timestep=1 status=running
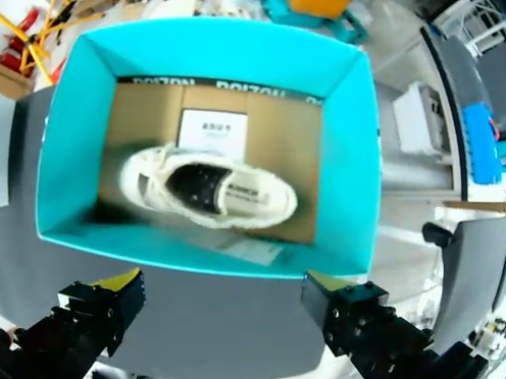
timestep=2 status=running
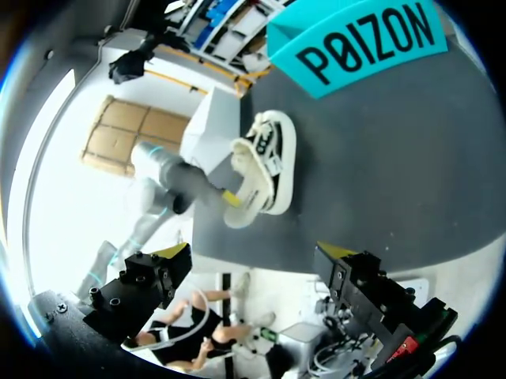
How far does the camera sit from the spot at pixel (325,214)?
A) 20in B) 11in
B) 11in
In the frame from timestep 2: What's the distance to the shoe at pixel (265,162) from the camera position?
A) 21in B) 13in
B) 13in
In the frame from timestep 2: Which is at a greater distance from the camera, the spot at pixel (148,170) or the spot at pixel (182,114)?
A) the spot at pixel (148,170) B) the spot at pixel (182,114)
B) the spot at pixel (182,114)
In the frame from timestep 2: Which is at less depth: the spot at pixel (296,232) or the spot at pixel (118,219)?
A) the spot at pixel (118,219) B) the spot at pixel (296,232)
B) the spot at pixel (296,232)
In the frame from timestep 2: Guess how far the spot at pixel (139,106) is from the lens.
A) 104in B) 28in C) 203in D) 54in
D) 54in
